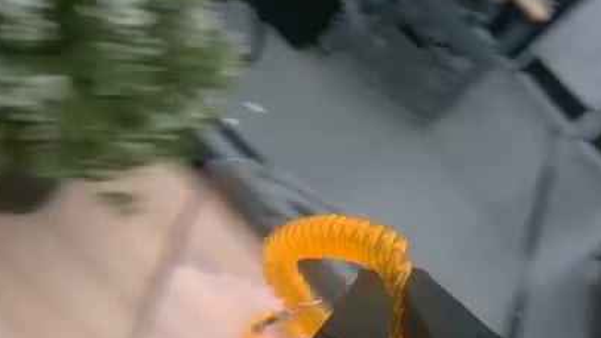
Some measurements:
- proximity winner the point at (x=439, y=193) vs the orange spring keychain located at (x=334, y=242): orange spring keychain located at (x=334, y=242)
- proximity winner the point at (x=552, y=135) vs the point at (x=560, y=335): point at (x=560, y=335)
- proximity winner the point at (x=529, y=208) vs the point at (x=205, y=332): point at (x=205, y=332)
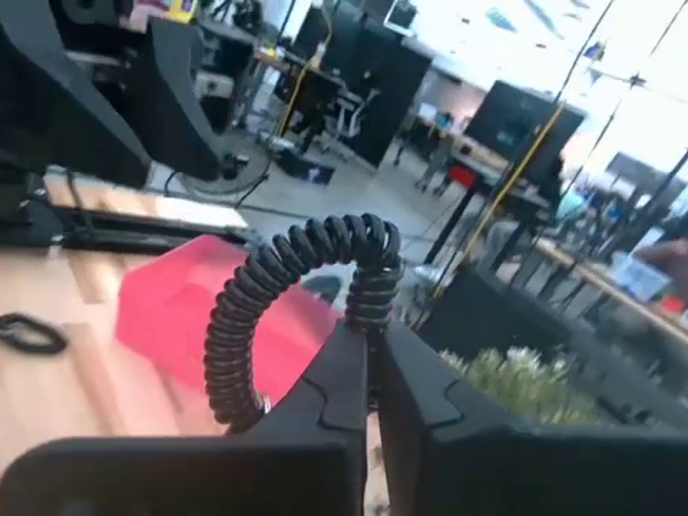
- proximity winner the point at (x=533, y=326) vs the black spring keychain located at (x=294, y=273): black spring keychain located at (x=294, y=273)
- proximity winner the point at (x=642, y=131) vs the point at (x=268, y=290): point at (x=268, y=290)
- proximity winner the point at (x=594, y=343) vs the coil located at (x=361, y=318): coil located at (x=361, y=318)
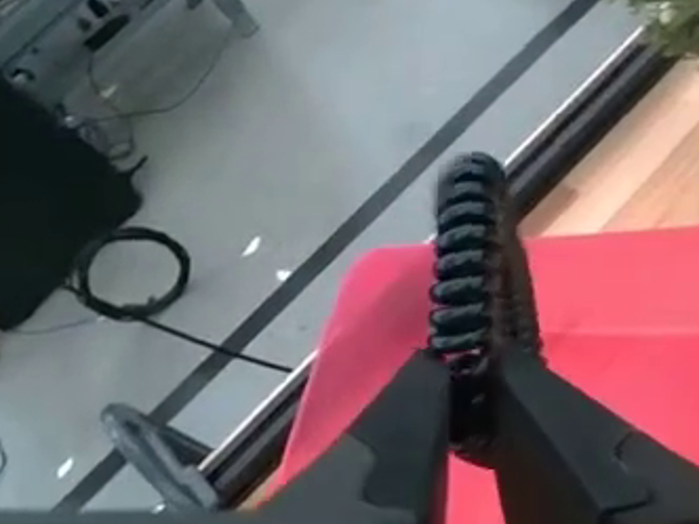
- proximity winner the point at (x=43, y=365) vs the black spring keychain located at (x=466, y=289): black spring keychain located at (x=466, y=289)
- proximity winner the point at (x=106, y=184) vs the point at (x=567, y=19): point at (x=567, y=19)
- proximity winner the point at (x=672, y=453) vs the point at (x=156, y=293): point at (x=672, y=453)
